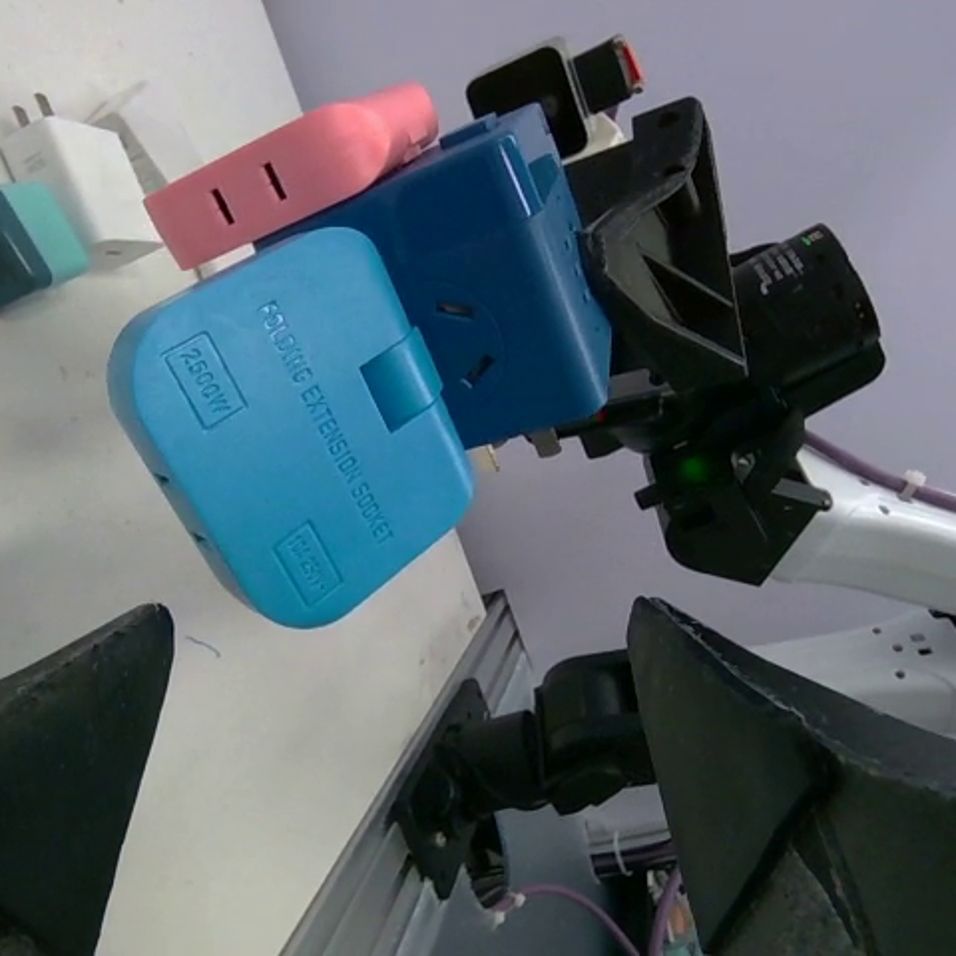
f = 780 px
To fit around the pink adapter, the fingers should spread 0.6in.
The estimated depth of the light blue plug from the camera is 5.3in.
